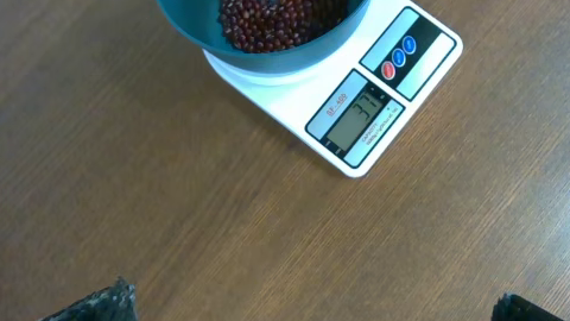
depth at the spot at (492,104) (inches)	12.4
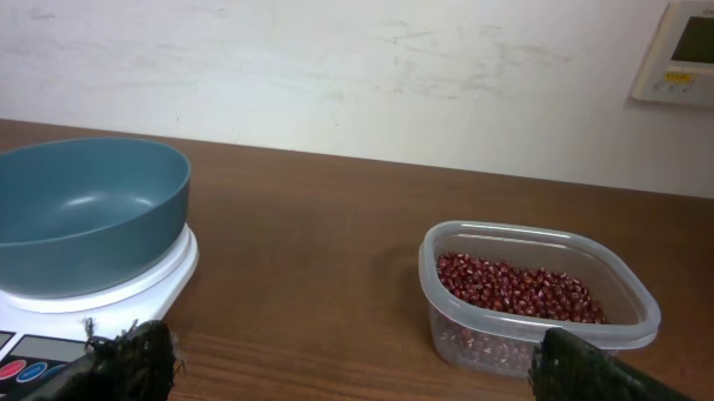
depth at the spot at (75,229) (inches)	13.2
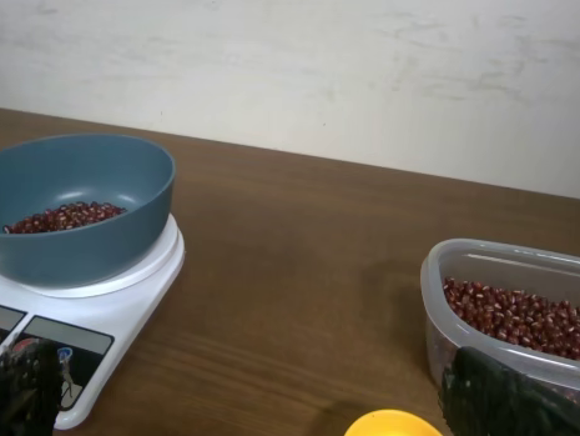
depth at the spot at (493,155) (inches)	23.0
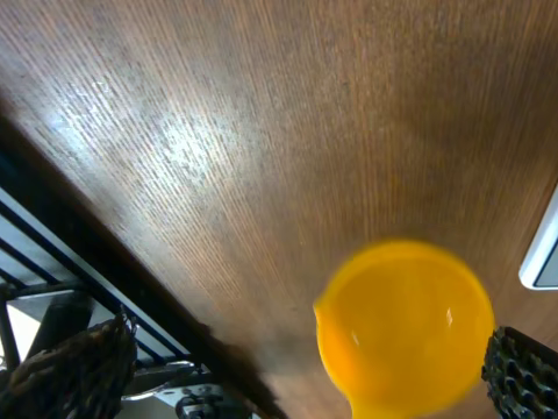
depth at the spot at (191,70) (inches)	5.9
